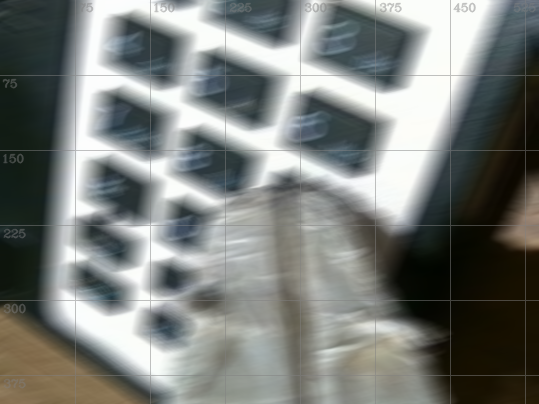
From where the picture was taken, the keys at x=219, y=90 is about 5 inches away.
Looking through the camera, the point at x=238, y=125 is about 5 inches away.
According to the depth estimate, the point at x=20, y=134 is 6 inches from the camera.
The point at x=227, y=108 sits 5 inches from the camera.
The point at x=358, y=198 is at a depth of 5 inches.
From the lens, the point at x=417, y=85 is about 4 inches away.
